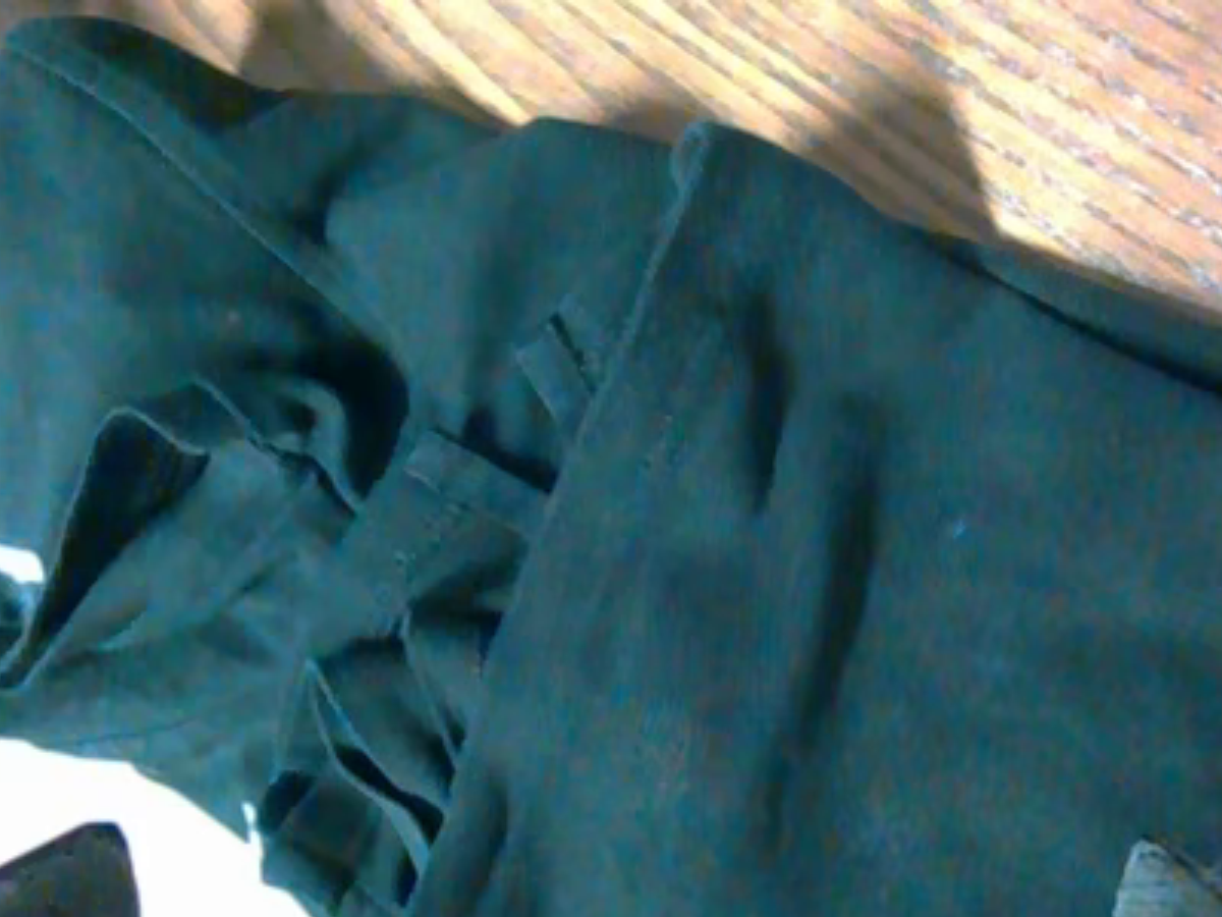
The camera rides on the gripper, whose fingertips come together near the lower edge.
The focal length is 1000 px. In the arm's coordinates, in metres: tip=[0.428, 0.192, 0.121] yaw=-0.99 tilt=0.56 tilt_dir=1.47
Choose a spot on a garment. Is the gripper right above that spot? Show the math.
Garment: pixel (673, 554)
Going straight down, the gripper lands at: (892, 668)
Error right in the picture ≈ -0.042 m
Error up in the picture ≈ 0.023 m
Picture right, in the arm's axes = (cos(yaw), sin(yaw)) = (cos(-0.99), sin(-0.99)) = (0.549, -0.836)
Picture up, in the arm's axes = (-sin(yaw), cos(yaw)) = (0.836, 0.549)
Move = error right × picture right + error up × picture up = -0.042 × (0.549, -0.836) + 0.023 × (0.836, 0.549) = (-0.004, 0.048) m
Target = tip + move = (0.428, 0.192) + (-0.004, 0.048) = (0.424, 0.240) m
Length of the move = √((-0.004)² + 0.048²) = 0.048 m
Lined up (within 0.02 m)? 0.048 ≥ 0.02, so no
